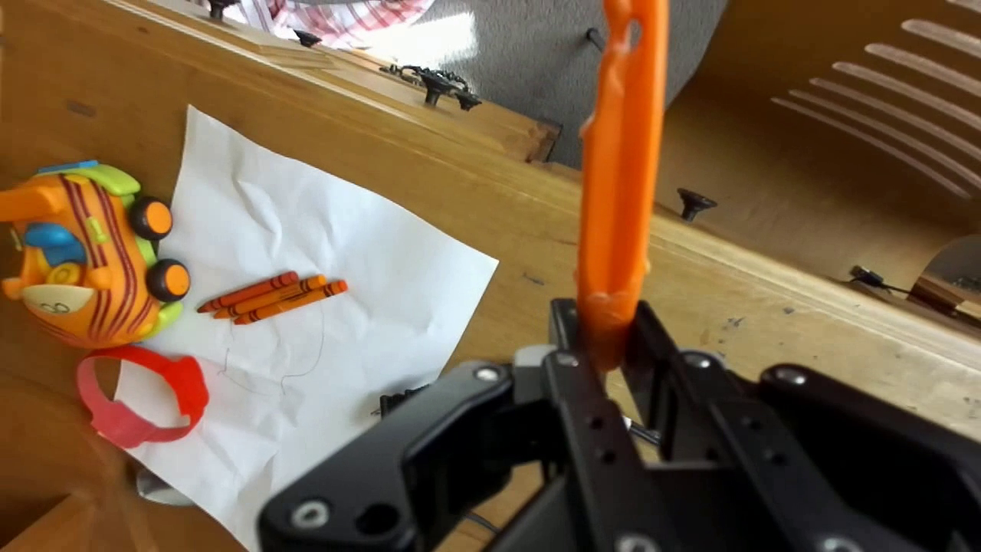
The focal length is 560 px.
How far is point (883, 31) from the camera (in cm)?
34.9
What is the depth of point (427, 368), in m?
0.38
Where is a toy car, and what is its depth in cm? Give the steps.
Location: (100, 292)
Opposite edges: (66, 165), (111, 345)
Size in pixels = √((111 - 66)² + (345 - 165)²) = 186 px
Real size ≈ 11.4 cm
Distance = focal length × real size / size in pixels = 560 × 11.4 / 186 = 34.3 cm
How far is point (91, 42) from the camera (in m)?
0.35
